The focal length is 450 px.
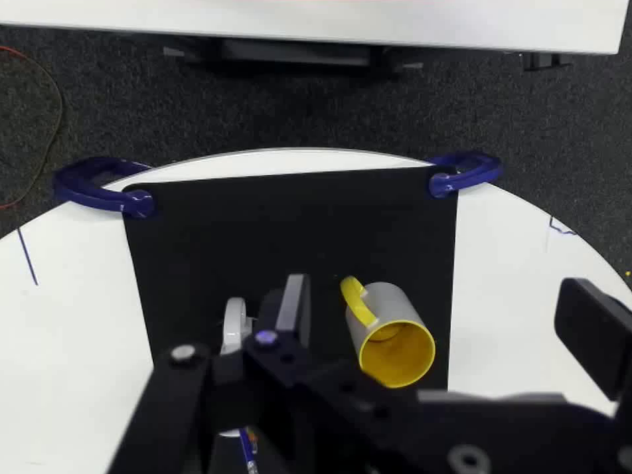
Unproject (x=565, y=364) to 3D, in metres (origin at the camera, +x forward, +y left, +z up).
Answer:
(0.611, -0.347, -0.176)

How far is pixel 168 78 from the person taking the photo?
1.14 metres

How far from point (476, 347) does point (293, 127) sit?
2.604ft

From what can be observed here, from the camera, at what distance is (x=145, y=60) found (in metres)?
1.12

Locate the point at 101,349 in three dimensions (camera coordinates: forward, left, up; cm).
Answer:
(54.6, 24.8, -13.1)

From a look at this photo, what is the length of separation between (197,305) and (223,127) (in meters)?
0.75

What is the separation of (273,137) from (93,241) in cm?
75.9

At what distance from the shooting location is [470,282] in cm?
55.8

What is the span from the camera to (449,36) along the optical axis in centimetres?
46.0

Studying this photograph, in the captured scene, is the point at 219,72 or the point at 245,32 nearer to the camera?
the point at 245,32

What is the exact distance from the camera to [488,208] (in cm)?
52.9

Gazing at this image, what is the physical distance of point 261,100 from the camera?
117.0 centimetres

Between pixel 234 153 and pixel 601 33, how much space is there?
1.358ft

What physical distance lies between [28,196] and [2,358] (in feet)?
2.63

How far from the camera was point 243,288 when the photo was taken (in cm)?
53.4

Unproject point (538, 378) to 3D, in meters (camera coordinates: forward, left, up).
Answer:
(0.615, -0.309, -0.197)

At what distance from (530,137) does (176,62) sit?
0.96 metres

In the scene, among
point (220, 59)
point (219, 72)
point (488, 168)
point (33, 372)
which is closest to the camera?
point (488, 168)

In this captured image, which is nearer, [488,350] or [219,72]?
[488,350]

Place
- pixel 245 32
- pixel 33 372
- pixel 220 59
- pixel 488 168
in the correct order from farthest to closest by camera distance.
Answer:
1. pixel 220 59
2. pixel 33 372
3. pixel 488 168
4. pixel 245 32

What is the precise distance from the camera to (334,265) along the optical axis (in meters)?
0.53

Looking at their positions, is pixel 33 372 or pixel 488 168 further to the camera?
pixel 33 372

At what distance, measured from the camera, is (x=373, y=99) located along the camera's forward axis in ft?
3.90
